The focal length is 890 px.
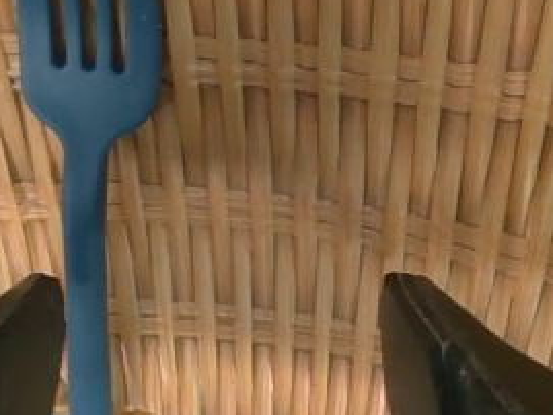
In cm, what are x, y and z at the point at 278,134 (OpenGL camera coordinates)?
(0.0, 1.2, -14.8)

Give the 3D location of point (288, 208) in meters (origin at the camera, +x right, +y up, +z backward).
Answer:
(0.002, 0.000, -0.158)

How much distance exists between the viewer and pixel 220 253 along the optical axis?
0.166 metres

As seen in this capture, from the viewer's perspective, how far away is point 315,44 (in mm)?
136

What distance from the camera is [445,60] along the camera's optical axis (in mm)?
132

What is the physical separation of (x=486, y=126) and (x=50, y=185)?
77mm

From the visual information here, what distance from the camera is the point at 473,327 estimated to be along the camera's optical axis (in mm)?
116

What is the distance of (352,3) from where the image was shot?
0.426 ft

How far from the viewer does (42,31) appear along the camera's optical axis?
5.33 inches

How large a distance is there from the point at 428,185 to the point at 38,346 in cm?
6.7

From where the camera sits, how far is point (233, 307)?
0.571 ft

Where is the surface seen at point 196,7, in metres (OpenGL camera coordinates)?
(-0.012, 0.031, -0.135)

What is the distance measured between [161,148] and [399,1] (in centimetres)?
5.0

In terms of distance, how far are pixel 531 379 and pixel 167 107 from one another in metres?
0.077

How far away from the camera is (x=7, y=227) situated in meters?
0.167

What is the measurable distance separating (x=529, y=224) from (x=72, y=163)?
76 mm

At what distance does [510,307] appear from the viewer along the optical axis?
15.6 centimetres
